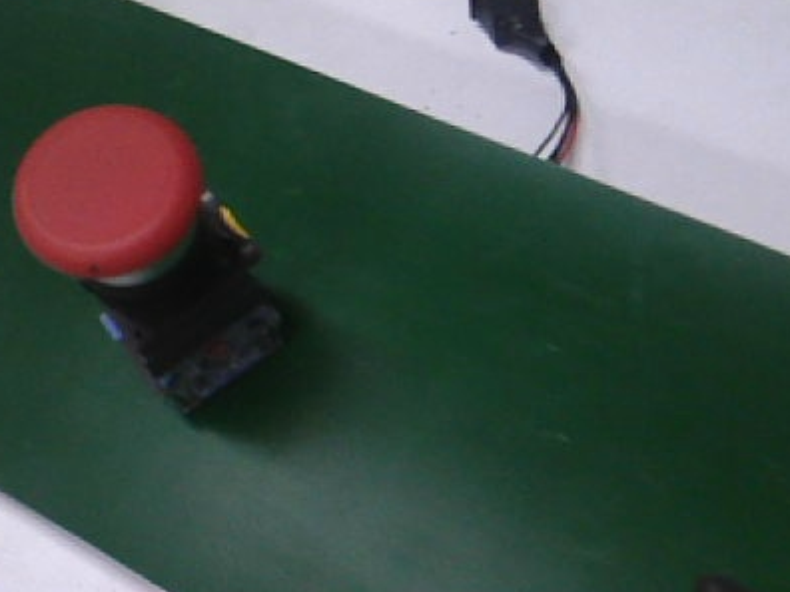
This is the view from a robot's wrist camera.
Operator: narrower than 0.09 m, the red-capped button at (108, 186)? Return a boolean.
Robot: true
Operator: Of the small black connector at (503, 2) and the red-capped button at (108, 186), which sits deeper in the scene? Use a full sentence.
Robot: Comparing the small black connector at (503, 2) with the red-capped button at (108, 186), the object at greater depth is the small black connector.
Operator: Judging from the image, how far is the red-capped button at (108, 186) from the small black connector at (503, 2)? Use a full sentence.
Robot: The segment joining the red-capped button at (108, 186) and the small black connector at (503, 2) has a length of 22.6 cm.
